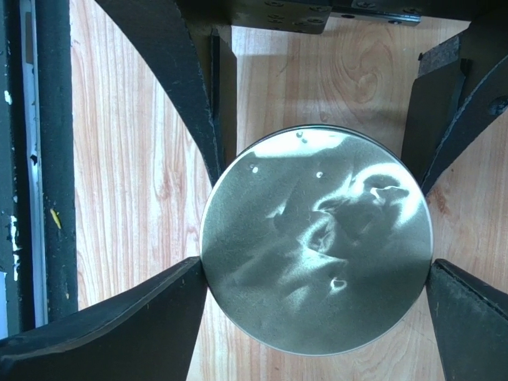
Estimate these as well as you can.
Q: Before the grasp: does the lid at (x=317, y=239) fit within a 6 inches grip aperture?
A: Yes.
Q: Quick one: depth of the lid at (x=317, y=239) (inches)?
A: About 5.5 inches from the camera.
